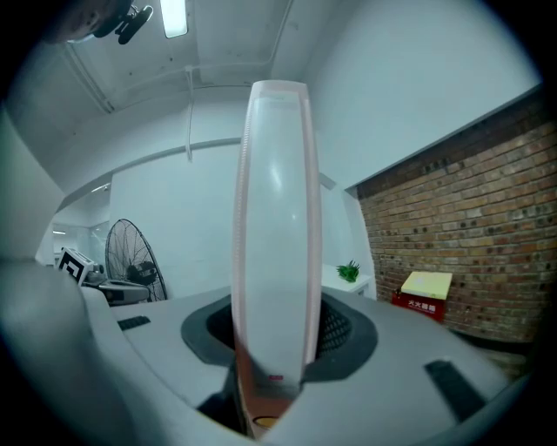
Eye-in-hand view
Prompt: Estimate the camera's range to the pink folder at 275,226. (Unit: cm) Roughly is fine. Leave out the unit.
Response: 7

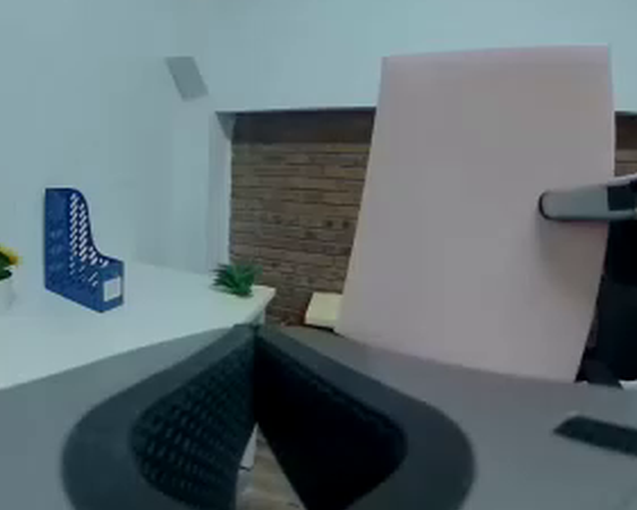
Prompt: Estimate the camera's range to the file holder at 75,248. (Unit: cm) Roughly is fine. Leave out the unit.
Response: 80

